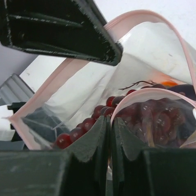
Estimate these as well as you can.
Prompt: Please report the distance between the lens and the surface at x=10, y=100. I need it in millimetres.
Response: 632 mm.

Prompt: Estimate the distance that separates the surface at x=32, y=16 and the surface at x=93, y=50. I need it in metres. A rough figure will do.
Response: 0.05 m.

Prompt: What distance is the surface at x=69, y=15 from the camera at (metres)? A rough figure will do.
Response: 0.12 m.

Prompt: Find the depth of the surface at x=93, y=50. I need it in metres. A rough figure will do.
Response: 0.13 m.

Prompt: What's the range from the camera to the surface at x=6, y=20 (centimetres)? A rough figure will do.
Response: 12 cm.

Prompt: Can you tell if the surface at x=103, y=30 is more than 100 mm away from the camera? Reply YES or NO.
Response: YES.

